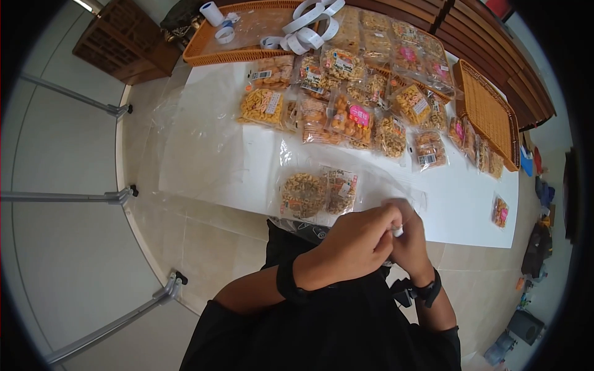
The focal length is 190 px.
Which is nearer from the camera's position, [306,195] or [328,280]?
[328,280]

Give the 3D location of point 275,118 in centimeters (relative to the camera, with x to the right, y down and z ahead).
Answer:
(-2.0, -13.6, 32.0)

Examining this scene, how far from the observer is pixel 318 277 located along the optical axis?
0.217 metres

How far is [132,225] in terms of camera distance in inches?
49.59

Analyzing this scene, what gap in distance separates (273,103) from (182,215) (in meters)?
1.176

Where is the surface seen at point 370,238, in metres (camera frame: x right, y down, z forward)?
(0.095, 0.050, 0.198)

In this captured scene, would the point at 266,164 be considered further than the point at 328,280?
Yes

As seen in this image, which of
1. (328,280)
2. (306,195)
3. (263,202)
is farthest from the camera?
(263,202)

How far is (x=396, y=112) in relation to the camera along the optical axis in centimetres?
30.7

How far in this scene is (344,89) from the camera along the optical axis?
29.3cm

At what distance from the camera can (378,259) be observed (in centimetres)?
20.5

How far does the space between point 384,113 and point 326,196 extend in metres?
0.208

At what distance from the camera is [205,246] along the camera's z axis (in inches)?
45.96

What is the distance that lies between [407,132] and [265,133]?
0.305 meters

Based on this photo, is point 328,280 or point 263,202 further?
point 263,202

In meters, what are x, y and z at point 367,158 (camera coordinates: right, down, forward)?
(0.157, -0.072, 0.344)

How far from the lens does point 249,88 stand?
318 mm

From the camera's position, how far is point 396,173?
33.7cm

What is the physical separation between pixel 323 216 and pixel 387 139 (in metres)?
0.183

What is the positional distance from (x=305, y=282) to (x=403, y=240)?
0.161 metres

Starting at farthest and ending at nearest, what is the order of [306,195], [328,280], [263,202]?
[263,202] > [306,195] > [328,280]

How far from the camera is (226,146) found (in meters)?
0.374

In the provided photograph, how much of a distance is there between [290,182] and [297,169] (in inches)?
1.35
